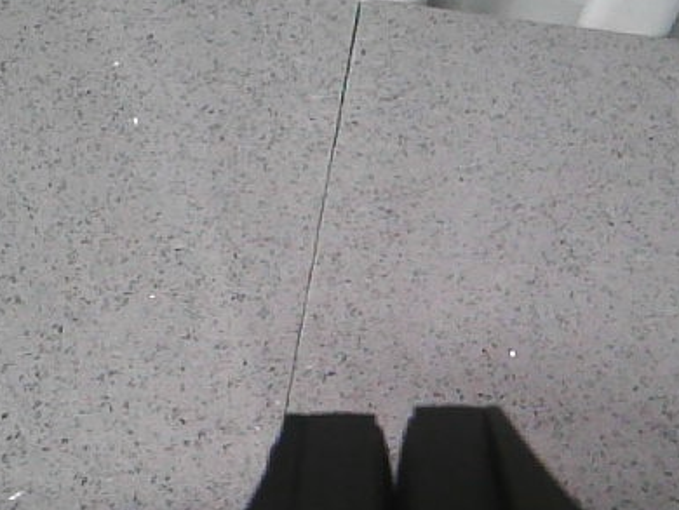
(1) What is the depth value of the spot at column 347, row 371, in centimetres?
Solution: The camera is 36.3cm from the spot at column 347, row 371.
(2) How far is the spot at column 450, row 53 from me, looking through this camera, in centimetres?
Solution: It's about 44.5cm away.
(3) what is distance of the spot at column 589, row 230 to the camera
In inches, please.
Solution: Depth: 15.7in.
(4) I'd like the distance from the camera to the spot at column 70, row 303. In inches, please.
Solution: About 14.7in.
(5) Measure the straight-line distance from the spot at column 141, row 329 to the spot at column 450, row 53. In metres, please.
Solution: Just about 0.212m.
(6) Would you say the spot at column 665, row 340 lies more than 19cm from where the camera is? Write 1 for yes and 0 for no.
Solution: 1
